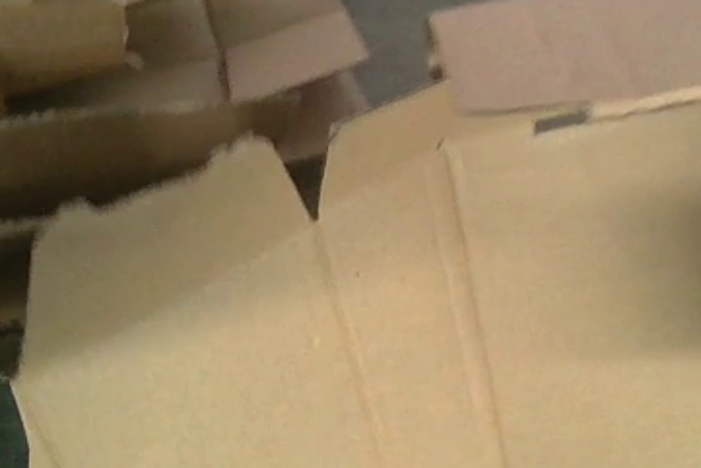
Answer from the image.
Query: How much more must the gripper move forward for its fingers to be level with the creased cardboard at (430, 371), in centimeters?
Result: 13.4 cm
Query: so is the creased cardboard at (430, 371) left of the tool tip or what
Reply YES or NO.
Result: NO
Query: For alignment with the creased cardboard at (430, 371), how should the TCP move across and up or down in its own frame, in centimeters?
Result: right: 2.1 cm; down: 11.1 cm
